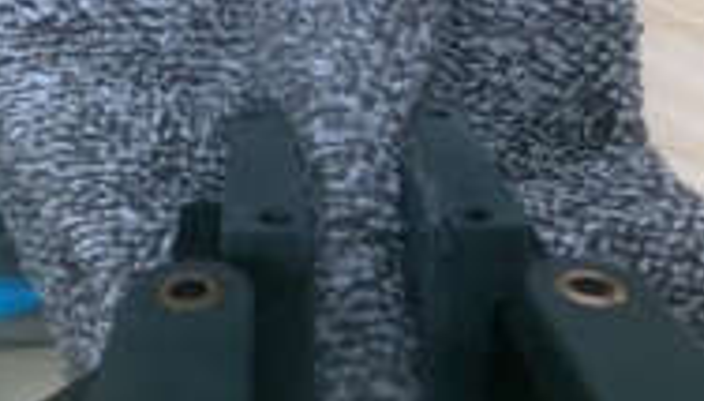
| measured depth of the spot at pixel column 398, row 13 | 4 in. |
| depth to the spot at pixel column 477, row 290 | 3 in. |
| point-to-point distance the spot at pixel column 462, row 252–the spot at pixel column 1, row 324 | 5 in. |
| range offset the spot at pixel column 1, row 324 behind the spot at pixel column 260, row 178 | 4 in. |
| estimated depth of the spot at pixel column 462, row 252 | 3 in. |
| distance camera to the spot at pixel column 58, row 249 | 4 in. |
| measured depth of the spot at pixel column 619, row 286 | 3 in. |
